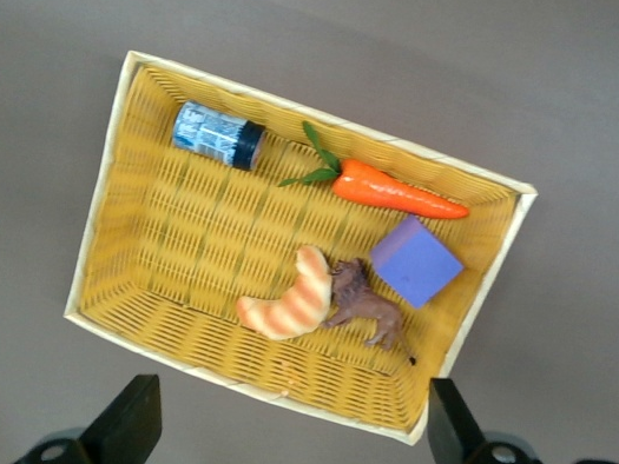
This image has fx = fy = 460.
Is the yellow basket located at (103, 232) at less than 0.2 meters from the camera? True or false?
False
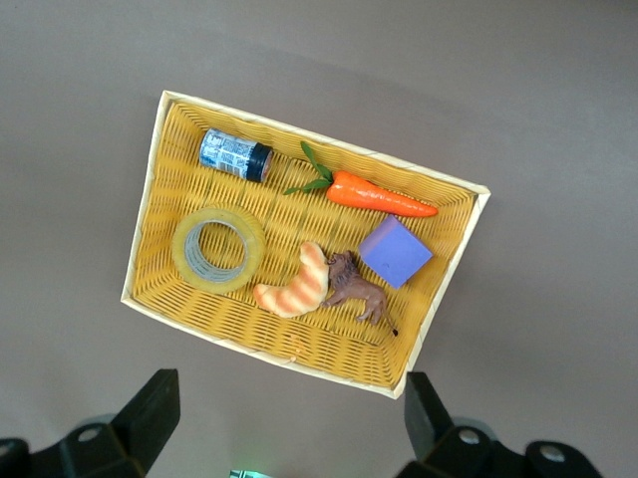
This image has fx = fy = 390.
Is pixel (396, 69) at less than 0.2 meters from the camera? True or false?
False
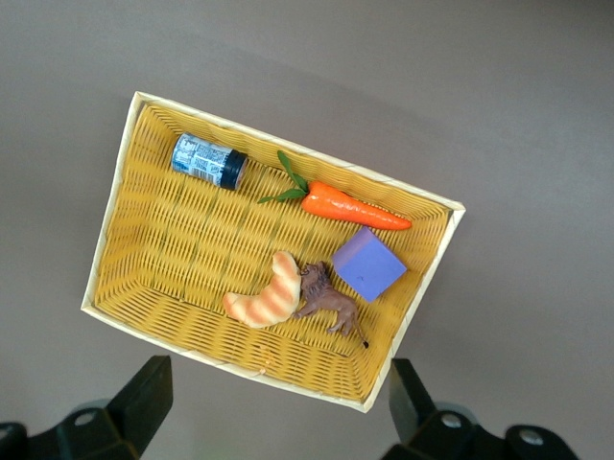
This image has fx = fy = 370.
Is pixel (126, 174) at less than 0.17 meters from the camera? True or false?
False
